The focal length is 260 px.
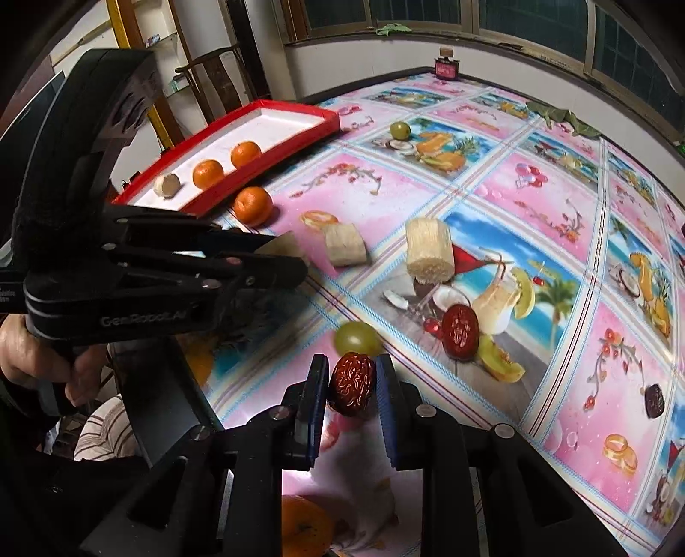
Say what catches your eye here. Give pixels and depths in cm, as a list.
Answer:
- green grape (358, 337): 13.0 cm
- red date (352, 384): 10.9 cm

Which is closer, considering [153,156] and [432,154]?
[432,154]

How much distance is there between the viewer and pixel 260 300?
0.17 metres

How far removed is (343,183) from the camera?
9.27 inches

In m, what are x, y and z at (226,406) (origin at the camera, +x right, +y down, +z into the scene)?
(-0.075, 0.068, 0.138)

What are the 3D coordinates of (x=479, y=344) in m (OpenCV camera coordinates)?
(0.077, 0.030, 0.141)

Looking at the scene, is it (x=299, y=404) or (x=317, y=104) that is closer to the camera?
(x=299, y=404)

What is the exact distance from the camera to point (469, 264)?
0.559 feet

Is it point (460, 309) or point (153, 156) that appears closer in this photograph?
point (460, 309)

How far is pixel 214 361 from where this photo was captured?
0.15 metres

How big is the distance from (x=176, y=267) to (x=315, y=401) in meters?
0.07

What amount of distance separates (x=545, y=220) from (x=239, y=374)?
0.28 metres

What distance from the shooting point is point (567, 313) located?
14.0 centimetres

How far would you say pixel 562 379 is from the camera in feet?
0.39

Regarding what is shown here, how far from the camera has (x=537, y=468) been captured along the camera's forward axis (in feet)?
0.15

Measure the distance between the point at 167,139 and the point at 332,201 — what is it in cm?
203.0

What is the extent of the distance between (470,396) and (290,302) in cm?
12.5

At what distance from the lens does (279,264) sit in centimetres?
13.8
